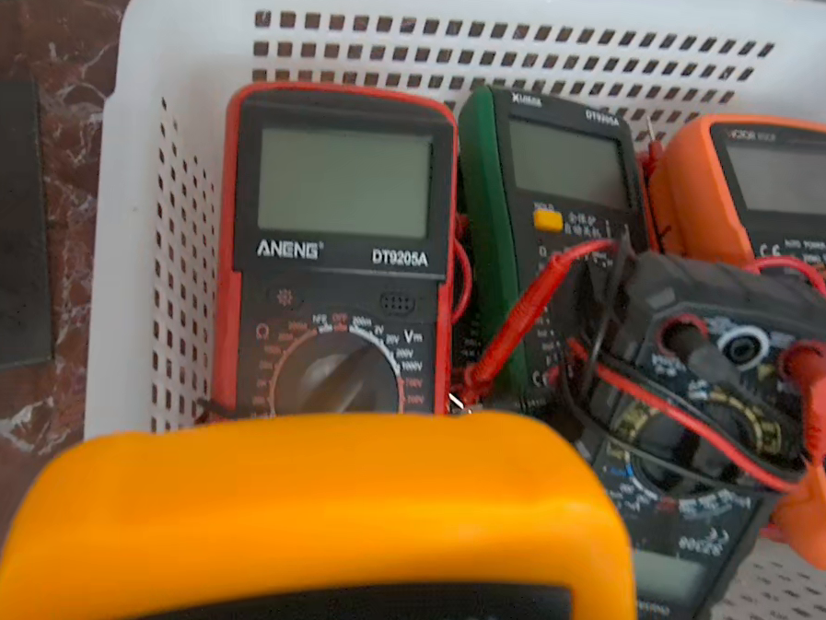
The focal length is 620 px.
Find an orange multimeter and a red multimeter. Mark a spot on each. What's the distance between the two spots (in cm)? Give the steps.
Orange multimeter: pixel (759, 182), depth ≈ 25.9 cm
Red multimeter: pixel (335, 159), depth ≈ 22.4 cm
Gap across the image ≈ 17.8 cm
Depth gap = 25.9 - 22.4 = 3.5 cm
Straight-line distance = √(gap across the image² + depth gap²) = √(17.8² + 3.5²) = 18.1 cm
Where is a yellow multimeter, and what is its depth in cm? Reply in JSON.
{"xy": [310, 616], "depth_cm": 6.2}
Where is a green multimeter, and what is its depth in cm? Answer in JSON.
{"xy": [550, 168], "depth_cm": 27.8}
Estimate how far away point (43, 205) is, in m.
0.309
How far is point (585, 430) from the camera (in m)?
0.189
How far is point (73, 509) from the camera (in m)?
0.061
